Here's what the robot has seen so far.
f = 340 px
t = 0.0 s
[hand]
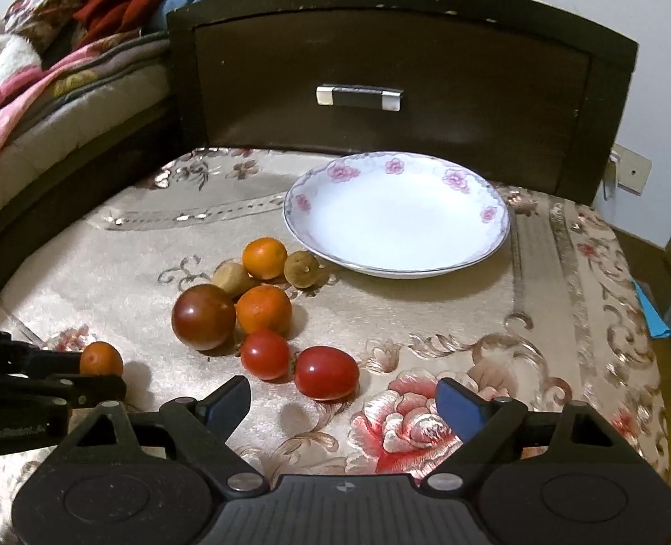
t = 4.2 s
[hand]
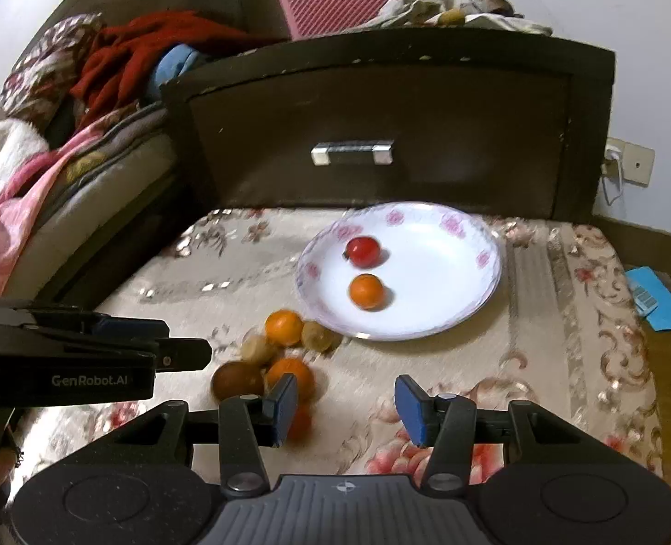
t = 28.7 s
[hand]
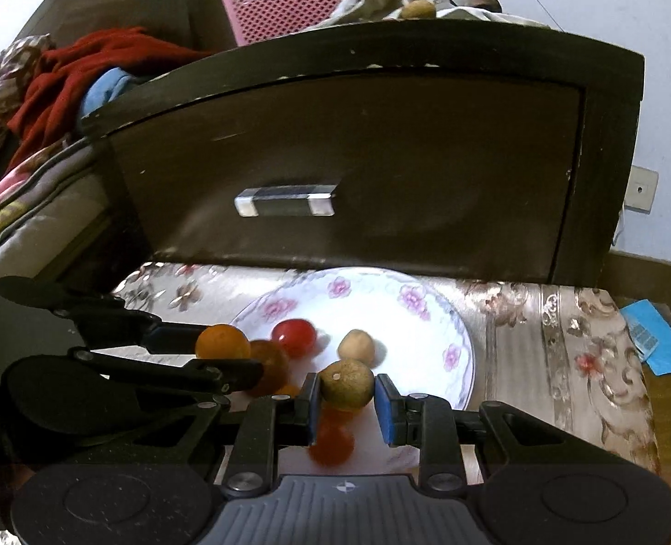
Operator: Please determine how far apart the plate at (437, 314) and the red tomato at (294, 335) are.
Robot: approx. 10.2 cm
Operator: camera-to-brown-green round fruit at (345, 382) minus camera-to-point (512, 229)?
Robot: approx. -10.8 cm
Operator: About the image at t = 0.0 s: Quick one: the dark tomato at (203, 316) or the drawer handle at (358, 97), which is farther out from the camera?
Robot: the drawer handle
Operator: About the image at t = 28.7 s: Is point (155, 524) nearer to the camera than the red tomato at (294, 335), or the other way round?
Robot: point (155, 524)
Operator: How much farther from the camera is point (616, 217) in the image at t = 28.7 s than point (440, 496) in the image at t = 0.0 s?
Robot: 14.0 cm
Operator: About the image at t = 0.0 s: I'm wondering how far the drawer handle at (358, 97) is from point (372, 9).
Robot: approx. 9.8 cm
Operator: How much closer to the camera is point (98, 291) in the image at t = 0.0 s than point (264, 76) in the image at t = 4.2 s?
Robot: 8.5 cm
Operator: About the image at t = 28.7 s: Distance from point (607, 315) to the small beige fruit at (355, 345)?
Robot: approx. 21.4 cm
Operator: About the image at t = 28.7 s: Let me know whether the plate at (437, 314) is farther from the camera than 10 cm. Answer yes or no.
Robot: yes
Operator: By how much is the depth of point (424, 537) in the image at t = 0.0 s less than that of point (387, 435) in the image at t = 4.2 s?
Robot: 16.6 cm
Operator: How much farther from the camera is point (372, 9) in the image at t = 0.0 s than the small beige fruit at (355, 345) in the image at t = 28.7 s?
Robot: 3.9 cm
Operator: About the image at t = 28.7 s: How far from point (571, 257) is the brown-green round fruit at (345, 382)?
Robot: approx. 21.6 cm
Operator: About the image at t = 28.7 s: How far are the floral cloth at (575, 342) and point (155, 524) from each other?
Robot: approx. 27.2 cm
